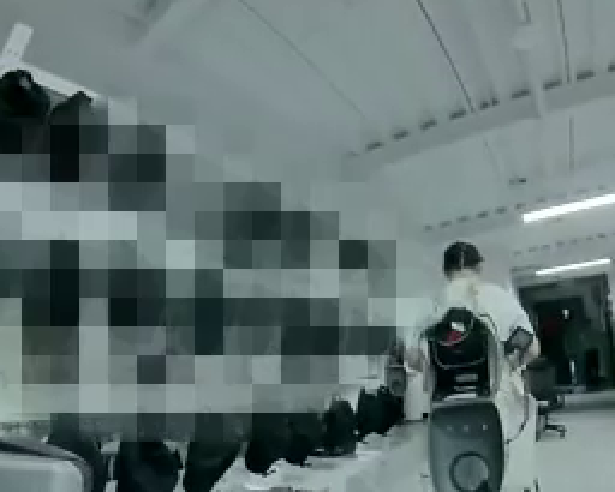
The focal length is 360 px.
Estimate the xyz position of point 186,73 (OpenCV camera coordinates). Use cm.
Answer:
(-75.3, -110.8, 218.3)

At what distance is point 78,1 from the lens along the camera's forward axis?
1.579 m

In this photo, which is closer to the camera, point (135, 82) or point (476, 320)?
point (476, 320)

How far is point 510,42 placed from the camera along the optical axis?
1964 mm

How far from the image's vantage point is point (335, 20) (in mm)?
1906

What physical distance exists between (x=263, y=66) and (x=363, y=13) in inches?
26.88

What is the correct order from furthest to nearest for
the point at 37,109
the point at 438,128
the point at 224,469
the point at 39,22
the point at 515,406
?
the point at 438,128 > the point at 39,22 > the point at 515,406 > the point at 224,469 > the point at 37,109

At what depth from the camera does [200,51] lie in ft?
6.712

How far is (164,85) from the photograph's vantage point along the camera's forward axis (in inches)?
88.56

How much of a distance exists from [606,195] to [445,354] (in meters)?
2.867

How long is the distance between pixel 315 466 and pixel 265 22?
2.278 metres

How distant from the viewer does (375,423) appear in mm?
1637

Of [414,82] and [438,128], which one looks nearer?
[414,82]

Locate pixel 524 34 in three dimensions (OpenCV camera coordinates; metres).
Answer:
(1.066, -1.090, 1.581)

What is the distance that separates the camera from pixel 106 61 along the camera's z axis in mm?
1993

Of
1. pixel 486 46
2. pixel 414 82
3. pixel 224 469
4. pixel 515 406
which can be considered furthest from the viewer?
pixel 414 82

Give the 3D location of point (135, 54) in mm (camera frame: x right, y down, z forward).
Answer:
(-882, -1030, 1739)

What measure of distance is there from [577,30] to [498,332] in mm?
1920

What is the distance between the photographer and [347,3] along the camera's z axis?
5.907 feet

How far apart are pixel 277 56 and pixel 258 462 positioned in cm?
215.9

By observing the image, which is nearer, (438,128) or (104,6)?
(104,6)

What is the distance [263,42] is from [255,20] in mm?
153

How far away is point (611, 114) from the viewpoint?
2.396 meters
